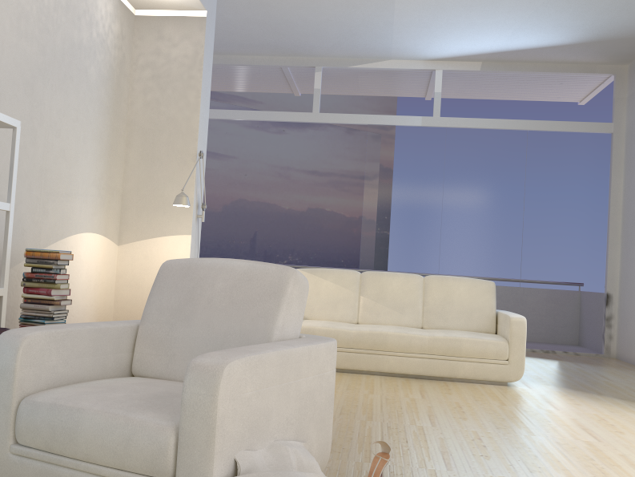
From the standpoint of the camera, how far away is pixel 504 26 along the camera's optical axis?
7.74 metres

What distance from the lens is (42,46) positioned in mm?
4999

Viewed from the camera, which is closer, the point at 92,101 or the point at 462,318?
the point at 92,101

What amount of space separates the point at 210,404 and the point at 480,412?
3.00 m

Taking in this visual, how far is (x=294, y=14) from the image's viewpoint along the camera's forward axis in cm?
771

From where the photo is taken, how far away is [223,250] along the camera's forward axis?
45.8 ft

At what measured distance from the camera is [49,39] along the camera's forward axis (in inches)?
201

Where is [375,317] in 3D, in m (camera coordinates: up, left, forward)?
(-0.71, -0.52, 6.44)

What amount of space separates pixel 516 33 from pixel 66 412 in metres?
7.08

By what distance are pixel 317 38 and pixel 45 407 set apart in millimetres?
6952

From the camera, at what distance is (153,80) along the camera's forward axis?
22.2ft

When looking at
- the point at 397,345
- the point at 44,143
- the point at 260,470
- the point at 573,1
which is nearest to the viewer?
the point at 260,470

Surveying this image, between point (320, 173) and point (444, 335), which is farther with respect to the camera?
point (320, 173)

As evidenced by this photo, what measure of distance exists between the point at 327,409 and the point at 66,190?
3.66 metres

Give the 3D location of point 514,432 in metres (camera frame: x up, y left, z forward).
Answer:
(-1.09, -1.10, 4.03)

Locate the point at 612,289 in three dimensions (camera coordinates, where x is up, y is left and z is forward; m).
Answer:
(-0.61, -3.58, 8.79)

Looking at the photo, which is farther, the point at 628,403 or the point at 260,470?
the point at 628,403

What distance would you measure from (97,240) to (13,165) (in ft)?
7.90

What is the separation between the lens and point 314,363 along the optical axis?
2.50 m

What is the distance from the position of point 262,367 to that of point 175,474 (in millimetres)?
393

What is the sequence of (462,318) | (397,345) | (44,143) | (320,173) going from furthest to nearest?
1. (320,173)
2. (462,318)
3. (397,345)
4. (44,143)

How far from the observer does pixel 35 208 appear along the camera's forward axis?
504 cm

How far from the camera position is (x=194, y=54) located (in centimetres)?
673
